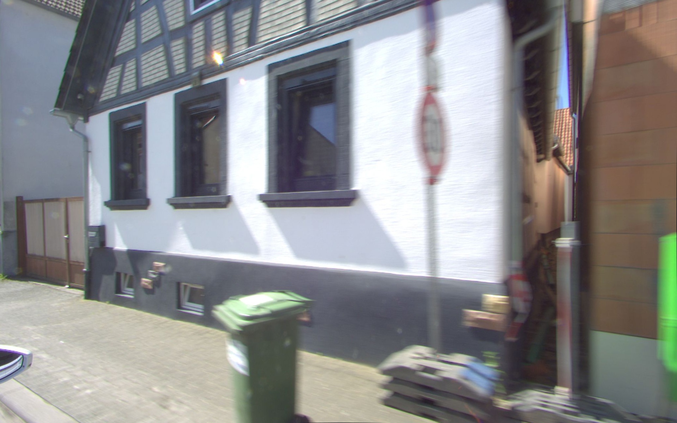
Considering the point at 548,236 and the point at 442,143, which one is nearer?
the point at 442,143

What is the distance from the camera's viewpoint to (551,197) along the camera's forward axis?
13880 mm

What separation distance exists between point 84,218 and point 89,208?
41.5 inches

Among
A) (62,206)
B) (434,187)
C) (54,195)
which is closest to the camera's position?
(434,187)

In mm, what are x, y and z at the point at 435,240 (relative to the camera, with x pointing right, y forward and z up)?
(717, 2574, -165)

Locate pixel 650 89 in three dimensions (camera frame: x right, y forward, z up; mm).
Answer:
(2313, 2576, 919)

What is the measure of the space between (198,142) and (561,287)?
739 centimetres

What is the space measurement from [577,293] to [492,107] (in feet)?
19.6

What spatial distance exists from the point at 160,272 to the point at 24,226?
20.7ft

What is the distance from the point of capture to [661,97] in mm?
2550

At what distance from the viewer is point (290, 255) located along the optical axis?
3.87 metres

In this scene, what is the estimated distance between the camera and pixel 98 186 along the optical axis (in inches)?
246

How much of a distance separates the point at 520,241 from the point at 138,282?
5.36m

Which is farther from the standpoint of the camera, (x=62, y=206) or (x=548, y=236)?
(x=548, y=236)

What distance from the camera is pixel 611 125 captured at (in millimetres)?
2704

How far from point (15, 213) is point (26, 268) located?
1389 mm

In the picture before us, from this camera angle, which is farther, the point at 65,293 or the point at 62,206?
the point at 62,206

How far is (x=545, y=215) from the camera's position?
12.3 metres

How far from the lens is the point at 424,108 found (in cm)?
232

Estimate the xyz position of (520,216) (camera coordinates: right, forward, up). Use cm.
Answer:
(161, 307, 1)

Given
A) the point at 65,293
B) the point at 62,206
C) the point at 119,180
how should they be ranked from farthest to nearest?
1. the point at 62,206
2. the point at 65,293
3. the point at 119,180

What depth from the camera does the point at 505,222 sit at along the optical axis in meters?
2.90

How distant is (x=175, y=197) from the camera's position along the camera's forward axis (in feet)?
15.9
